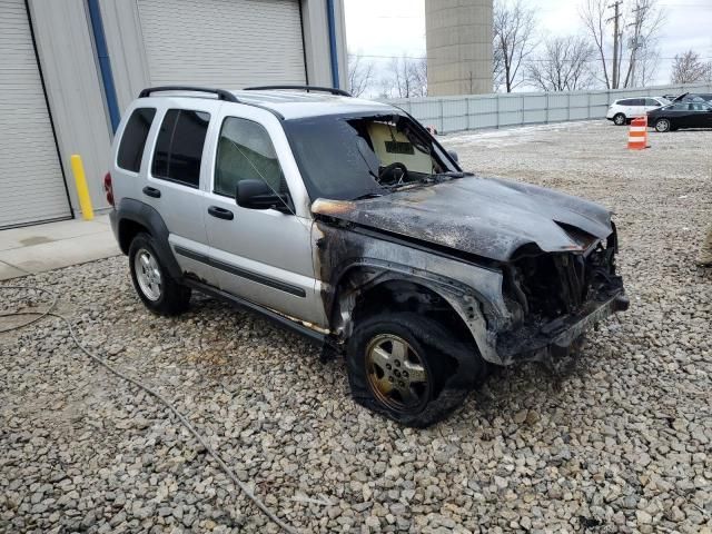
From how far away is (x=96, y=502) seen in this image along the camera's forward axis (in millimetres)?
2850

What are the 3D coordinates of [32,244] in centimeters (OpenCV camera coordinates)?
(-500, -35, 858)

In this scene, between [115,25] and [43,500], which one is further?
[115,25]

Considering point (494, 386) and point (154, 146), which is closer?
point (494, 386)

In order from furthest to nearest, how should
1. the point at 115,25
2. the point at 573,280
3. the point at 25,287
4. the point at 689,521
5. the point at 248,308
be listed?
the point at 115,25
the point at 25,287
the point at 248,308
the point at 573,280
the point at 689,521

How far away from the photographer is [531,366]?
391 cm

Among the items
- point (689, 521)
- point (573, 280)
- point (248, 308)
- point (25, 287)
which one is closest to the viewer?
point (689, 521)

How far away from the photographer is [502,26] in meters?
67.9

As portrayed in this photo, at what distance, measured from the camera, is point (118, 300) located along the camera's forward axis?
5.83 m

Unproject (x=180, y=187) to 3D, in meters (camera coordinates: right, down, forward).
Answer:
(-1.40, -0.63, 4.41)

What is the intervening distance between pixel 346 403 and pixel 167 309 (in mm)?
2265

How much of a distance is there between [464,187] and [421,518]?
2.24m

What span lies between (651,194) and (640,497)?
918cm

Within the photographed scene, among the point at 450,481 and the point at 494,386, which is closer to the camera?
the point at 450,481

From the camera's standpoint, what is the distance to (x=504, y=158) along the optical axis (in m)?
17.9

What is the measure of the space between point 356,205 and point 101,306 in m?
3.57

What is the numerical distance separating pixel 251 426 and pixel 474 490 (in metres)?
1.40

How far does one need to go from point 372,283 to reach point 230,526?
1.48 meters

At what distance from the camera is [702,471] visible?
288 centimetres

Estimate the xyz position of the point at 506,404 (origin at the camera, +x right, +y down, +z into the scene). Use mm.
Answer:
(958, 873, 3523)

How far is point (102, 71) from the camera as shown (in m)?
10.1

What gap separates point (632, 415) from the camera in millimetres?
3379

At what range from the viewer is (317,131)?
3.90m
